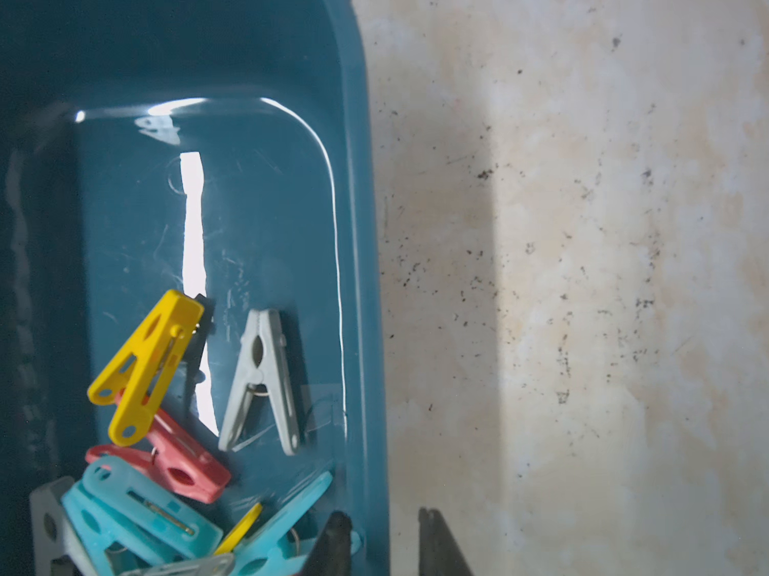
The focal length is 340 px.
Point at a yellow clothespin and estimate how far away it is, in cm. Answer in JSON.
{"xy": [149, 356], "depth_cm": 13.0}
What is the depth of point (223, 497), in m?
0.15
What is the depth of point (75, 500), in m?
0.14
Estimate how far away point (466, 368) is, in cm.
14.7
